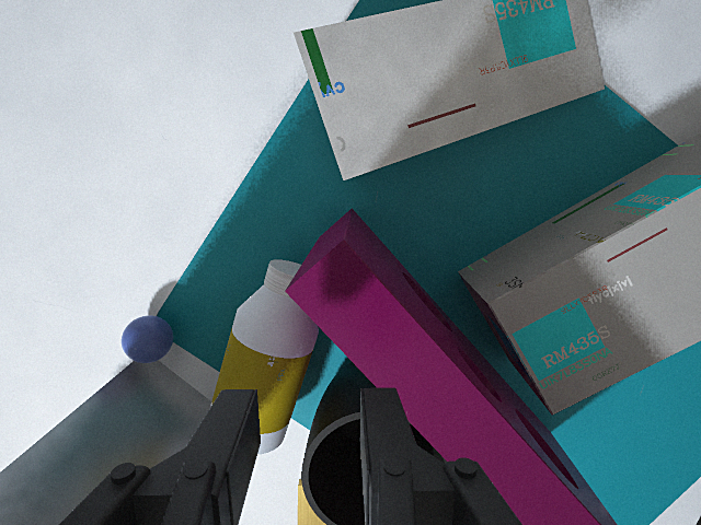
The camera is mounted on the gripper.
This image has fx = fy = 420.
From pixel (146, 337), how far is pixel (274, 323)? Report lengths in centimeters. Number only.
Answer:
9
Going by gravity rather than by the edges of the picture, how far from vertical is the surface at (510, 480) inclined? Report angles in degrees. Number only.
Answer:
90
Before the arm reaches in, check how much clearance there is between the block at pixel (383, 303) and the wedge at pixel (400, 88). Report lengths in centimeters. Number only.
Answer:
2
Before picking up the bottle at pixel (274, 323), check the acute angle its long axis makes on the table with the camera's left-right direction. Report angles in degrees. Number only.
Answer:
72
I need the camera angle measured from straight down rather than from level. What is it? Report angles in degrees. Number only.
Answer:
13
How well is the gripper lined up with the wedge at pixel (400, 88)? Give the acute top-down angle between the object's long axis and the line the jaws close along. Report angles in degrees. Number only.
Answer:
19
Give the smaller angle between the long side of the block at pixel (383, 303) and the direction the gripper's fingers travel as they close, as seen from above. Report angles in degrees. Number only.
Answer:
48
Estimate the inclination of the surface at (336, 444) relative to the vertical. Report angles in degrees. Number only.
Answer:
9
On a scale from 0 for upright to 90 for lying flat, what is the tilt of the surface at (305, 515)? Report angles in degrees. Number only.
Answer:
90
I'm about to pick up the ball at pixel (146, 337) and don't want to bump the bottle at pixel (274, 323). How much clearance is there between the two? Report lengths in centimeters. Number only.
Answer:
4
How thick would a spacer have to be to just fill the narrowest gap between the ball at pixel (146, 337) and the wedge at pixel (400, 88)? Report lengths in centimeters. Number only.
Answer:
15
